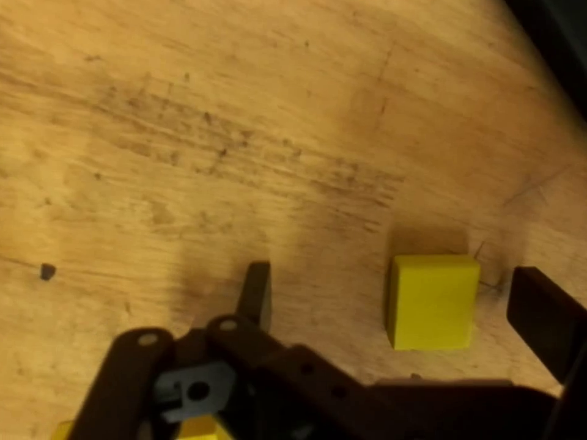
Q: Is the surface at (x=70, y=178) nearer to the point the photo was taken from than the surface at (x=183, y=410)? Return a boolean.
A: False
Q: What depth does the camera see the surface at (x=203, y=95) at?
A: About 134 mm
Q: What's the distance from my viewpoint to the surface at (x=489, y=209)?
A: About 149 mm
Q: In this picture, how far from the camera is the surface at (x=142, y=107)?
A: About 135 mm
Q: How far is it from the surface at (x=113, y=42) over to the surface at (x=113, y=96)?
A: About 15 mm
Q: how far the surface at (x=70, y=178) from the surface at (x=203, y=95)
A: About 49 mm
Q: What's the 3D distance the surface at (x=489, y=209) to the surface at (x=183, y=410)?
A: About 113 mm
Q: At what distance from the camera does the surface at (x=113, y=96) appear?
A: About 134 mm
